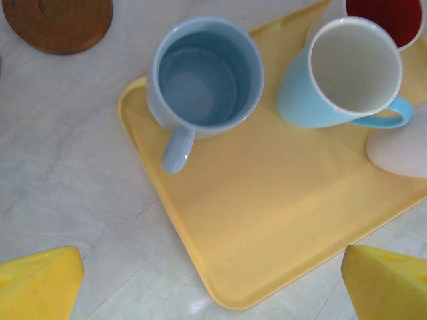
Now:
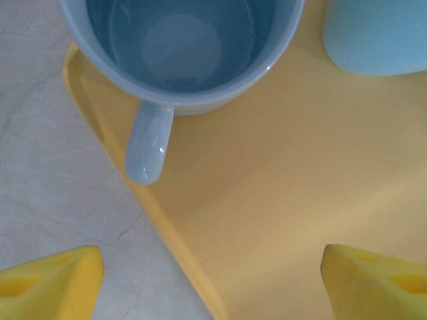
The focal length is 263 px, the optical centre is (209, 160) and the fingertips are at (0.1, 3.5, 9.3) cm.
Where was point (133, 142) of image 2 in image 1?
[172, 149]
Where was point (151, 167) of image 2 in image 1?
[179, 164]
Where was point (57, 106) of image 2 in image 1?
[106, 125]
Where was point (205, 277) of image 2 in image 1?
[194, 247]
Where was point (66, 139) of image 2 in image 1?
[109, 147]
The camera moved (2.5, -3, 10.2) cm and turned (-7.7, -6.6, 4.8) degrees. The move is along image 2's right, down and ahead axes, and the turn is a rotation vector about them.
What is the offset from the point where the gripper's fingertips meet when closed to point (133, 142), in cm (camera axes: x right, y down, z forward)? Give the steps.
Match in image 1: (172, 149)
Lens distortion: small
Corrected for the turn = (172, 149) rotated by (7.7, 6.6, -4.8) degrees = (200, 115)
Shift in x = 200 - 133 = 67 px
Pixels from centre = 200 - 209 = -9 px
Depth = (focal length * move right - pixels from centre * move ahead) / shift = (263 * 2.5 - (-9) * 10.2) / 67 = (657.5 - (-91.8)) / 67 = 749.3 / 67 = 11.2 cm
Right of the camera = (x - centre x) * depth / focal length = (133 - 209) * 11.2 / 263 = -3.2 cm
Down from the camera = (y - centre y) * depth / focal length = (142 - 160) * 11.2 / 263 = -0.8 cm
From the fingertips = (right, down, depth) - fingertips = (-3.2, -0.8, 11.2) - (0.1, 3.5, 9.3) = (-3.3, -4.3, 1.9) cm
Would closing now pinch that exact spot? no
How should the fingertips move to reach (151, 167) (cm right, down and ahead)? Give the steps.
Match in image 1: (179, 164)
Lens distortion: small
Corrected for the turn = (179, 164) rotated by (7.7, 6.6, -4.8) degrees = (208, 130)
Shift in x = 208 - 151 = 57 px
Pixels from centre = 208 - 209 = -1 px
Depth = (focal length * move right - pixels from centre * move ahead) / shift = (263 * 2.5 - (-1) * 10.2) / 57 = (657.5 - (-10.2)) / 57 = 667.7 / 57 = 11.7 cm
Right of the camera = (x - centre x) * depth / focal length = (151 - 209) * 11.7 / 263 = -2.6 cm
Down from the camera = (y - centre y) * depth / focal length = (167 - 160) * 11.7 / 263 = 0.3 cm
From the fingertips = (right, down, depth) - fingertips = (-2.6, 0.3, 11.7) - (0.1, 3.5, 9.3) = (-2.7, -3.2, 2.4) cm
Would closing now pinch that exact spot? no
